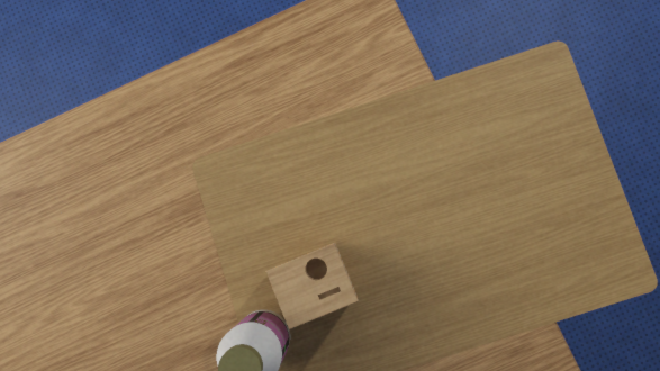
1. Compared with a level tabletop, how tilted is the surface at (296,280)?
Around 0 degrees.
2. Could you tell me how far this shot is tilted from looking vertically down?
Around 4 degrees.
